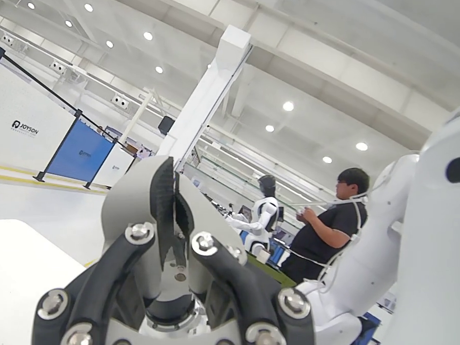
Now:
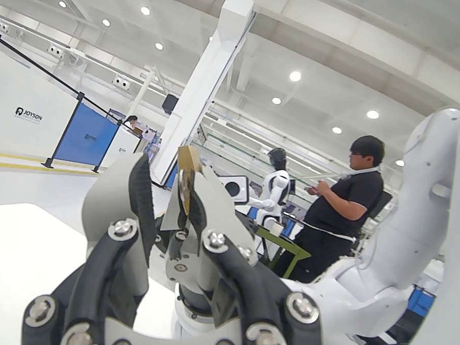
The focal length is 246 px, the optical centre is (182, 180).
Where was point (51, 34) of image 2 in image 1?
[54, 51]
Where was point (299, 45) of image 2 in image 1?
[292, 78]
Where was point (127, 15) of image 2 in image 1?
[130, 39]
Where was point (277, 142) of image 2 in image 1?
[268, 168]
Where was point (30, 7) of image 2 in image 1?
[36, 24]
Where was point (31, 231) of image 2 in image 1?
[16, 247]
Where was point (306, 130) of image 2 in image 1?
[298, 158]
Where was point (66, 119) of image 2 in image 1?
[62, 134]
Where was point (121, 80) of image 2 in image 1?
[120, 99]
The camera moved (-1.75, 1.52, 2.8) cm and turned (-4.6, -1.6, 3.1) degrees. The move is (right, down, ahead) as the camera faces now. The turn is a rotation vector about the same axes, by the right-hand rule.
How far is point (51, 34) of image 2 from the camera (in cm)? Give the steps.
In image 1: (54, 51)
Lens distortion: too large to triangulate
Depth ≈ 616.5 cm
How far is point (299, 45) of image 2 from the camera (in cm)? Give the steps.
In image 1: (292, 78)
Lens distortion: small
Without the rotation = (292, 78) rotated by (4.6, 1.6, -3.1) degrees = (298, 46)
Shift in x = 298 − 299 = -1 px, too small to triangulate
Depth ≈ 401.1 cm
